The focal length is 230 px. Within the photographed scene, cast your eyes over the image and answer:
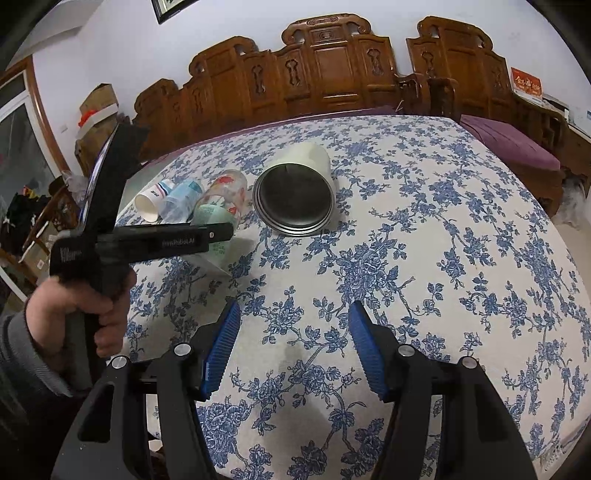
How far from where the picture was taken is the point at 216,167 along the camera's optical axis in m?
0.524

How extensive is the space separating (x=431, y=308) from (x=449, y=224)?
12.0 cm

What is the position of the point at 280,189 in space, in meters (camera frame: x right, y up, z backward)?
(-0.016, 0.069, -0.259)

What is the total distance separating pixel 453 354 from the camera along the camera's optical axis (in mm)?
133

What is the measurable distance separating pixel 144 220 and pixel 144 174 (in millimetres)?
556

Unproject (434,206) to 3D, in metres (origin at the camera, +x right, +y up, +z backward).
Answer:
(0.182, 0.055, -0.252)

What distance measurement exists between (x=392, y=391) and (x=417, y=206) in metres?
0.258

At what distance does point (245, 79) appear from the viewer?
112.5 centimetres

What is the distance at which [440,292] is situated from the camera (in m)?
0.174

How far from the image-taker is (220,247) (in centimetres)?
23.2

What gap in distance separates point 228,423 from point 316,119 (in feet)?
4.100

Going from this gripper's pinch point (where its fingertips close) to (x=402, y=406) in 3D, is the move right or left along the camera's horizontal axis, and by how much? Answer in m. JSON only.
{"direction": "right", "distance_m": 0.031}

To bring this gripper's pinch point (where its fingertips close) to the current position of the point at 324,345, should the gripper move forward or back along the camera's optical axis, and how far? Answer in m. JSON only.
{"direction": "forward", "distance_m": 0.042}

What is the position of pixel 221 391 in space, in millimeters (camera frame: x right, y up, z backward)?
(-61, -120, -157)

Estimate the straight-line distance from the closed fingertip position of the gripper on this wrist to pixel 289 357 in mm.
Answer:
66

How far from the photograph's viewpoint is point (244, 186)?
1.087 ft

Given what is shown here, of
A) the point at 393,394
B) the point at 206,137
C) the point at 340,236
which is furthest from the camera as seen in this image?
the point at 206,137

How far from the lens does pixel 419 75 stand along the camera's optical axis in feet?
1.697

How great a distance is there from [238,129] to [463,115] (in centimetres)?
139.0

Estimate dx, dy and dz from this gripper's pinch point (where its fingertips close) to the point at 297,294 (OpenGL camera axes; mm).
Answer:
(2, -7, -84)

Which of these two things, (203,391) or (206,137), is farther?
(206,137)

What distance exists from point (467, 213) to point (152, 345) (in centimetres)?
41.4

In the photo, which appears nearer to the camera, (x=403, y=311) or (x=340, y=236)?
(x=403, y=311)

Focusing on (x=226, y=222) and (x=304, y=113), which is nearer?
(x=226, y=222)

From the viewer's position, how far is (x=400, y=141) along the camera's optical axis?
1.351 ft

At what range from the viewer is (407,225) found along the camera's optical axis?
0.791 feet

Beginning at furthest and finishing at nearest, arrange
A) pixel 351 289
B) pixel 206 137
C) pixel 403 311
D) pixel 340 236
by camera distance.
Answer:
pixel 206 137, pixel 340 236, pixel 351 289, pixel 403 311
